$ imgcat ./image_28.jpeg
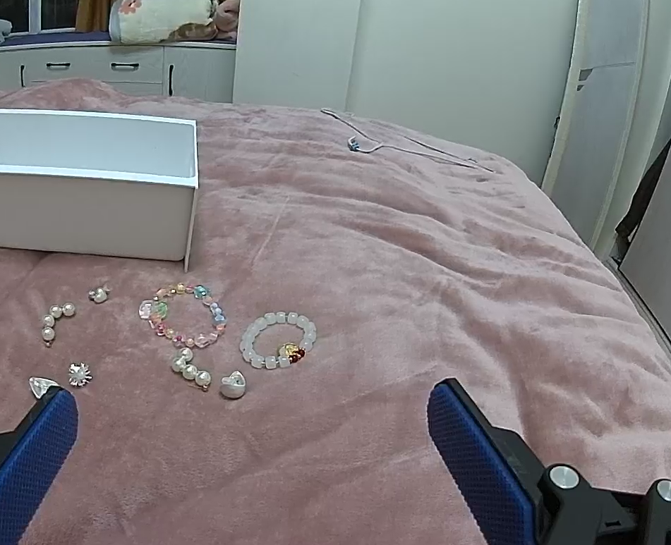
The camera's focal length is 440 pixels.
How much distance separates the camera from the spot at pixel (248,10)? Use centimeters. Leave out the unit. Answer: 118.3
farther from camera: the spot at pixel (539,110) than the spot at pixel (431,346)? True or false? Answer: True
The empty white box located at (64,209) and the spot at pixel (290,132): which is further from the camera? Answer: spot at pixel (290,132)
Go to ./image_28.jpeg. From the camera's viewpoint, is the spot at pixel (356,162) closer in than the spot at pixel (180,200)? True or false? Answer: False
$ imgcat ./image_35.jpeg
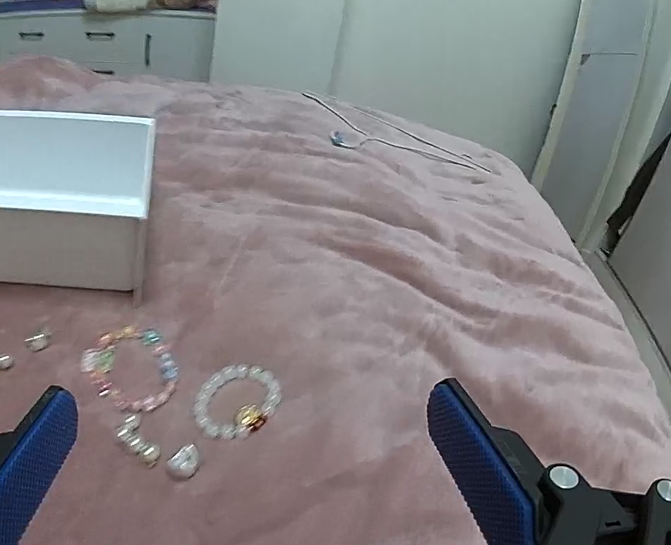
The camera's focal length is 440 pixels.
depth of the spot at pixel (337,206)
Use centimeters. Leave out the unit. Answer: 52.5
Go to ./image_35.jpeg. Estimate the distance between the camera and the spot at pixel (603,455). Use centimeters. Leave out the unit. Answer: 28.6
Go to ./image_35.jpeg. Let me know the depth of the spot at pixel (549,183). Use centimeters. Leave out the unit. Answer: 154.1
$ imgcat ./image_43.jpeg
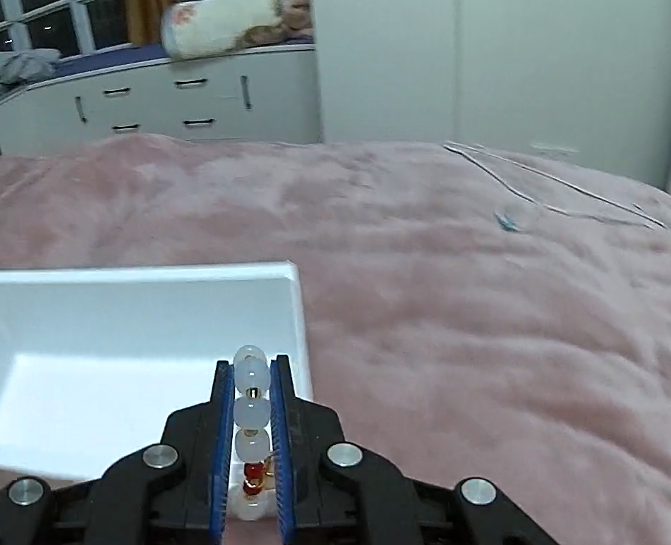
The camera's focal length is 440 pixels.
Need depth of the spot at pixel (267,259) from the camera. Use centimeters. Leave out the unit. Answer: 48.6
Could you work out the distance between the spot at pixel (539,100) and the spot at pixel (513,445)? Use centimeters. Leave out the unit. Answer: 111.3
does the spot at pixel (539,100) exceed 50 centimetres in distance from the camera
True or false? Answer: True
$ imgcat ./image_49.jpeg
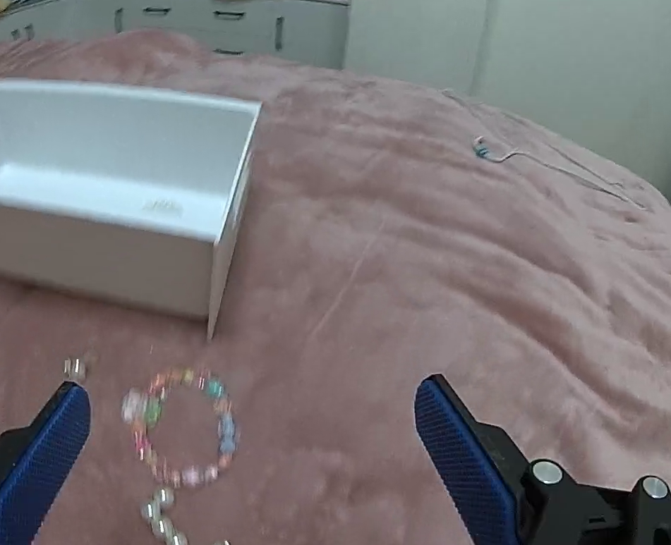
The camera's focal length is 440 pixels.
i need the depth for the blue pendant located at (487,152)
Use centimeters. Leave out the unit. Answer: 52.8
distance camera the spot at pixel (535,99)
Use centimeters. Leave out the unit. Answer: 112.2
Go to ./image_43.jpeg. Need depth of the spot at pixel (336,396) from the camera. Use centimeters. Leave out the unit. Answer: 35.7
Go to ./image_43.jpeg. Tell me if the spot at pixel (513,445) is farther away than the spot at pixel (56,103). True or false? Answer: False
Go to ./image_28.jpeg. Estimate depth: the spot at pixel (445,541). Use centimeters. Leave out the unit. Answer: 22.9
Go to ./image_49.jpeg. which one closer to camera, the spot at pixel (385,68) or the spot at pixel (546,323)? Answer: spot at pixel (546,323)
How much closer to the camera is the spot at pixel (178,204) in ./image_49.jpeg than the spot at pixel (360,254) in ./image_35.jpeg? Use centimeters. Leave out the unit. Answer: 7.0
